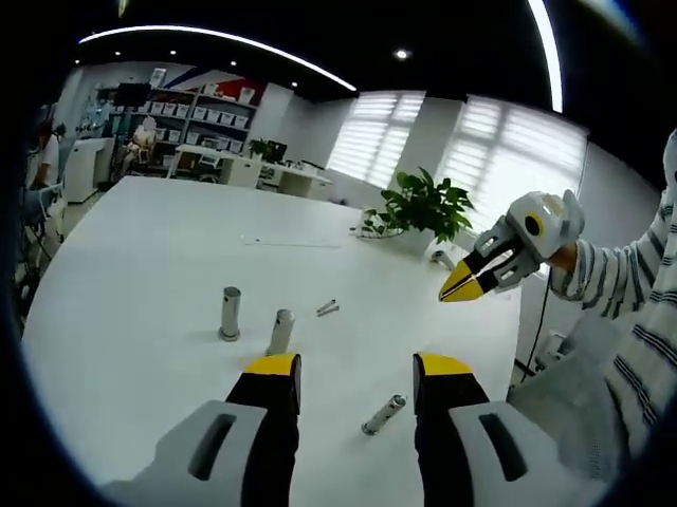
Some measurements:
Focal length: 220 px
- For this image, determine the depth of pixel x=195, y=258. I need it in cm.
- About 33 centimeters from the camera.
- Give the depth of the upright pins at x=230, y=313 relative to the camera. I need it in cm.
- About 21 centimeters from the camera.
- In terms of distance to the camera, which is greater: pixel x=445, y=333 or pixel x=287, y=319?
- Pixel x=445, y=333 is farther.
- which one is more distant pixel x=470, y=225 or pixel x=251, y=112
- Pixel x=251, y=112, it's more distant.
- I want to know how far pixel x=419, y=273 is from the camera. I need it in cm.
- Roughly 73 centimeters from the viewpoint.
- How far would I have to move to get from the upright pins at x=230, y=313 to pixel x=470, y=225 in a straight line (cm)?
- They're about 89 centimeters apart.
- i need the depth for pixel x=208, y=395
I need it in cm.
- 15 centimeters.
